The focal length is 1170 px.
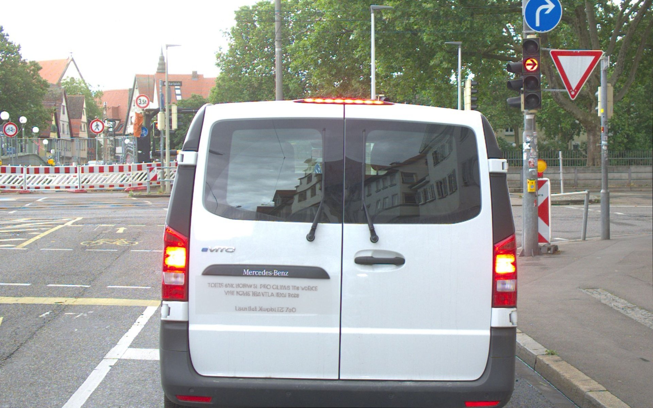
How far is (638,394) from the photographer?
7589 millimetres

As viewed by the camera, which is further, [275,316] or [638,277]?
[638,277]

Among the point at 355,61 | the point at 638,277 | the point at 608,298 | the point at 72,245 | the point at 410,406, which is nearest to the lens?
the point at 410,406

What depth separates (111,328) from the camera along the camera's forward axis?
10898 mm

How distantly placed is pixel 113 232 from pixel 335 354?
16974mm

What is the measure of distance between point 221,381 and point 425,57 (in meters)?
45.9

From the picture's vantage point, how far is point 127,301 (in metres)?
12.6

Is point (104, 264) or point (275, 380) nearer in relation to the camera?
point (275, 380)

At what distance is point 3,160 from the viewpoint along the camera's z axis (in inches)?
1991

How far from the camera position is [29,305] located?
1212 cm

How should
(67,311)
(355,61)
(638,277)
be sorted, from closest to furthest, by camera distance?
(67,311) → (638,277) → (355,61)

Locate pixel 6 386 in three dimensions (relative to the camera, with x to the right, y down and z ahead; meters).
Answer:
(-2.20, 1.29, 8.09)

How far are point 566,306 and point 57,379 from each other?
5754 mm

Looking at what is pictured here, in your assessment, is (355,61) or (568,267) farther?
(355,61)

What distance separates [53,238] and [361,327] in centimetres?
1574

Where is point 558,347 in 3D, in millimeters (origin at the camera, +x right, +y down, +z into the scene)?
(1898, 1191, 9431)

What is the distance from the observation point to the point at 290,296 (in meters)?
5.68

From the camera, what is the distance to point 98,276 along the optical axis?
48.7 feet

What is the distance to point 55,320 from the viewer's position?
11224 millimetres

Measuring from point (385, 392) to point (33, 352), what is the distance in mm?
4599

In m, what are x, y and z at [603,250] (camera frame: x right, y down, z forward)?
(4.59, 0.82, 19.15)

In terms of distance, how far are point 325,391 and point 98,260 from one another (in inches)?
464

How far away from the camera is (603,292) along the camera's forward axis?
13.6 metres
